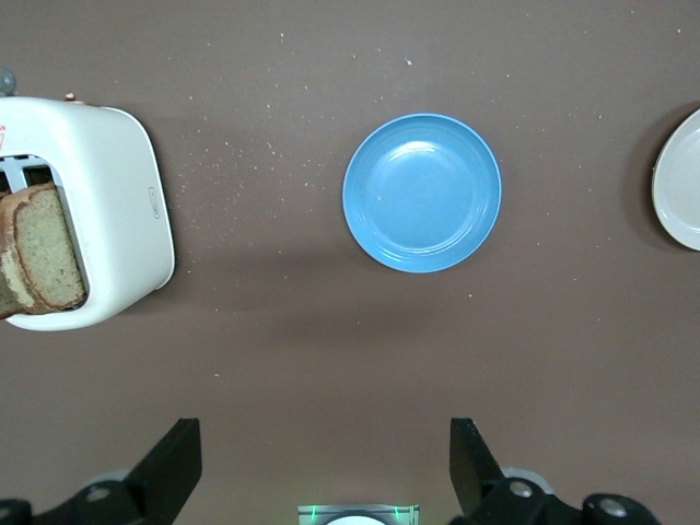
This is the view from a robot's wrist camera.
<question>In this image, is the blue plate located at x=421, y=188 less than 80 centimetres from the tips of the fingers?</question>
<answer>Yes.</answer>
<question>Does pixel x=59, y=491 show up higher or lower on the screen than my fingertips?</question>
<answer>Lower.</answer>
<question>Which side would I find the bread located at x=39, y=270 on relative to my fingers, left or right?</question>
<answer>Left.</answer>
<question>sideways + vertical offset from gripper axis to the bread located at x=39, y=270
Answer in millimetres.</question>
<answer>255 millimetres left, 42 millimetres up.</answer>
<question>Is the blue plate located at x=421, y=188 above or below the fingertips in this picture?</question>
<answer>Above.</answer>
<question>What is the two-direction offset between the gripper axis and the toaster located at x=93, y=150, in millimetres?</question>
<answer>239 millimetres left, 152 millimetres up.</answer>
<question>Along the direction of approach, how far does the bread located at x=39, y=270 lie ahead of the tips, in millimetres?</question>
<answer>~194 millimetres.</answer>
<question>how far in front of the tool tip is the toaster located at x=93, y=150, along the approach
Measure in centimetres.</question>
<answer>~25.1 centimetres.</answer>
